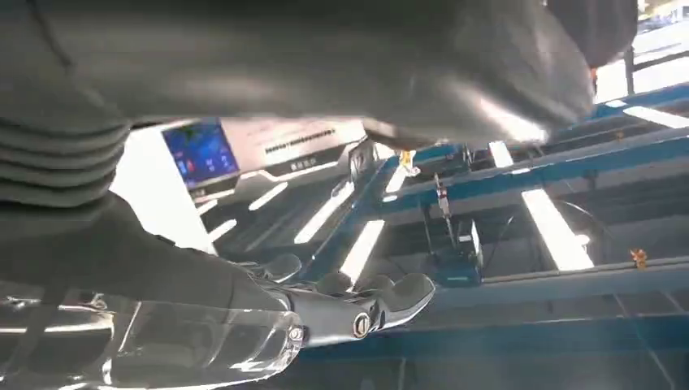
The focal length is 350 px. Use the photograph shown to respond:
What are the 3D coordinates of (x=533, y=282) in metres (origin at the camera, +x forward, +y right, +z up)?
(2.130, 1.148, -0.518)

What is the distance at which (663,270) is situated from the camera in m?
1.859

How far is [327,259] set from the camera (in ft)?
11.185

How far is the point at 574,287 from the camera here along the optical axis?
6.778 feet

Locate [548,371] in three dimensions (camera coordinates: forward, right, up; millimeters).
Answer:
(1907, 1116, -956)

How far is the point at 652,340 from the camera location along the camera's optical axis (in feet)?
5.881

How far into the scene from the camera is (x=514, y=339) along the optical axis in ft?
6.704

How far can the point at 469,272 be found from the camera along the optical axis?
2074 millimetres

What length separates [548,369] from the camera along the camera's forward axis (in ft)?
6.294

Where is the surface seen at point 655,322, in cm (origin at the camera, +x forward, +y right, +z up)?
(176.1, 156.9, -63.2)

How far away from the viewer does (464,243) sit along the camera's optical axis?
6.769 ft

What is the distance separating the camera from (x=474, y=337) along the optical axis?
2.125 meters
